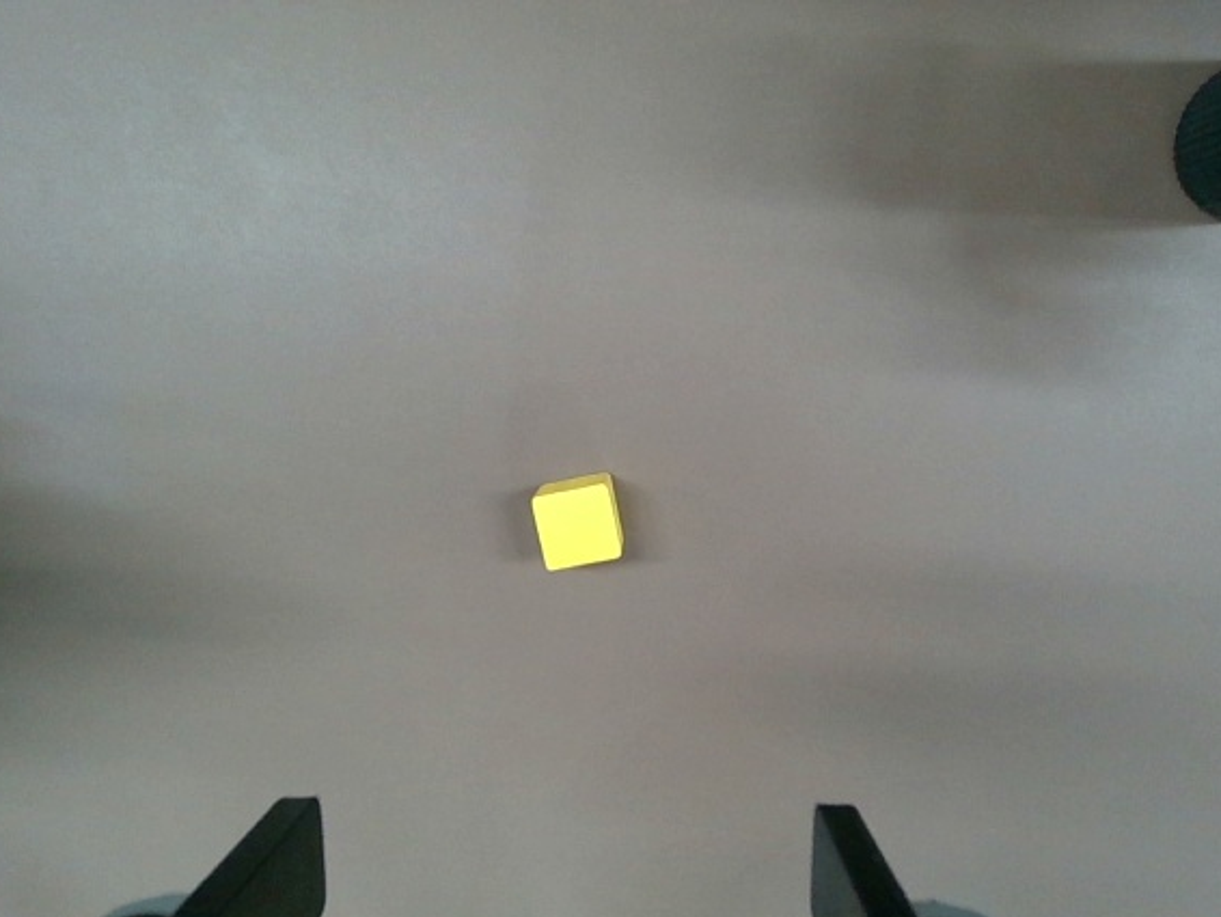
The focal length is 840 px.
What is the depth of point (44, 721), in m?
0.619
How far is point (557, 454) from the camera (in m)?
0.569
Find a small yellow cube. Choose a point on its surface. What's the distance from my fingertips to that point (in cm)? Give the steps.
Where the fingertips would meet: at (576, 825), depth ≈ 16.4 cm
Small yellow cube: at (574, 512), depth ≈ 52.5 cm
Forward = object depth - fingertip depth = 52.5 - 16.4 = 36.1 cm
Right of the fingertips ≈ -2.4 cm
Down from the fingertips ≈ -6.5 cm
Distance = sqrt(forward^2 + right^2 + down^2) = sqrt(36.1^2 + (-2.4)^2 + (-6.5)^2) = 36.8 cm
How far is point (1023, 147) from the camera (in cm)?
52.1
